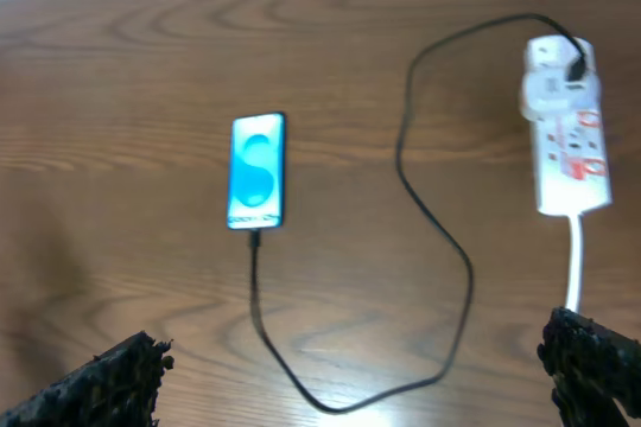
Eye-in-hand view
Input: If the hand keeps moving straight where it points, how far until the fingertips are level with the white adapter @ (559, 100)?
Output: 33.4 centimeters
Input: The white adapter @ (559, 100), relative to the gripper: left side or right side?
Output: right
